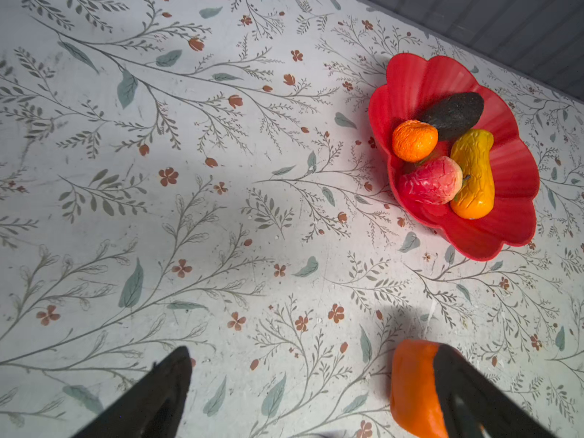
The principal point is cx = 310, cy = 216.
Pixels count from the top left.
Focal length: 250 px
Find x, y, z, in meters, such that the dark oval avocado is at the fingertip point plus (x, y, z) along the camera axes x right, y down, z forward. (0.180, -0.173, 0.216)
